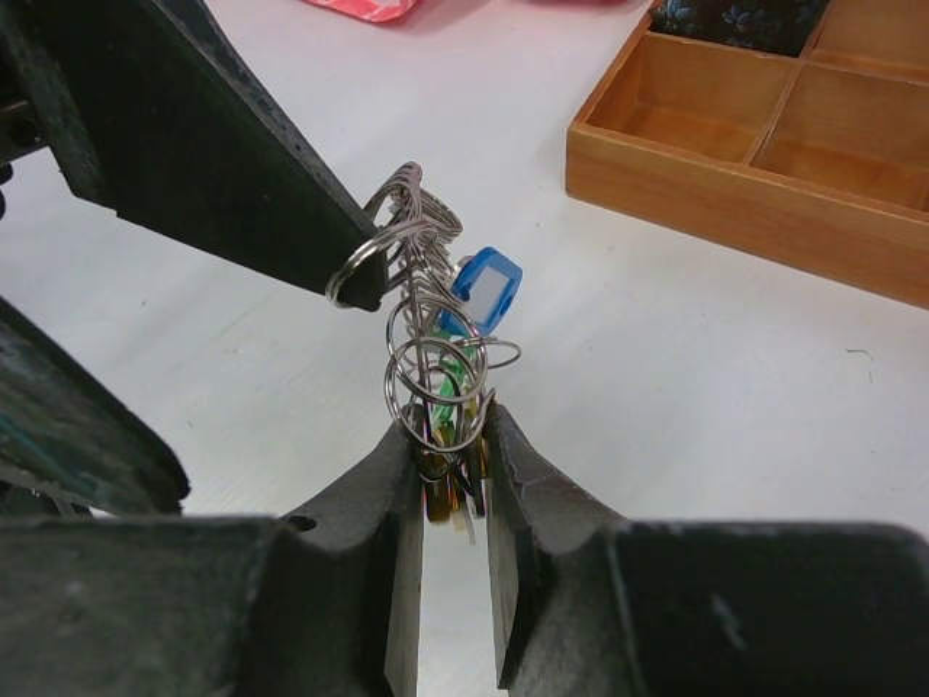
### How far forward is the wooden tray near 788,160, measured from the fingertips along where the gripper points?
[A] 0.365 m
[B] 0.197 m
B

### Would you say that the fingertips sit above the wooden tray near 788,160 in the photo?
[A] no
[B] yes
A

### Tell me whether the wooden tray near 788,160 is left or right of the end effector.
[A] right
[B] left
A

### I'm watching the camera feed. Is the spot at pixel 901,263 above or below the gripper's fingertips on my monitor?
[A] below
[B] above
B

